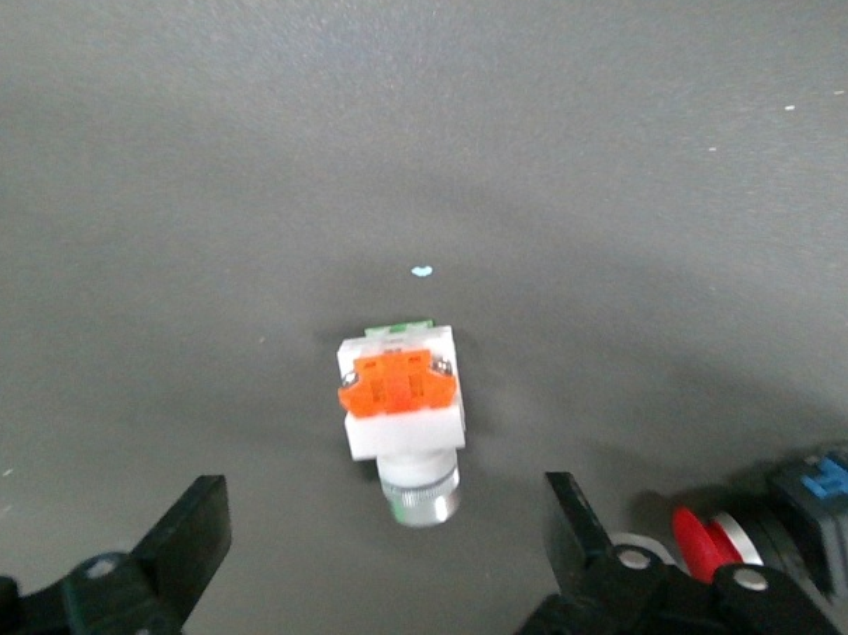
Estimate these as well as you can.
**Question:** What horizontal-and-vertical displacement aligns the gripper with the orange block at (x=401, y=408)?
**Answer:** Right: 0.4 cm and up: 2.9 cm

**Question:** How far in front of the tool tip does the orange block at (x=401, y=408) sit along the tool axis, ignoring sideways offset?
**Answer:** About 0.8 cm

